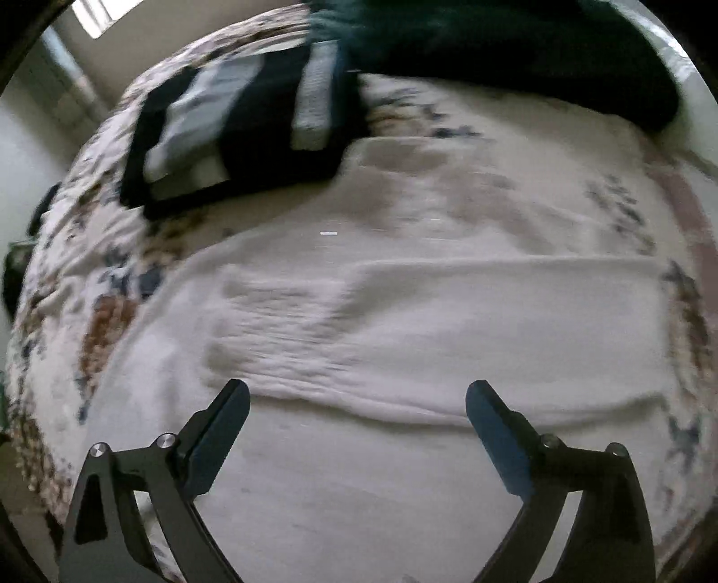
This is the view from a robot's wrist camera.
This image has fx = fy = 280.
- How far is point (124, 320) from where the picture was taken?
(a) 42cm
(b) 21cm
(c) 10cm
(d) 5cm
- b
- How far is point (500, 128) from where the picture was taken?
(a) 4cm
(b) 14cm
(c) 25cm
(d) 8cm
- c
- How far is point (365, 425) from where the picture was taken?
(a) 16cm
(b) 8cm
(c) 71cm
(d) 34cm
- a
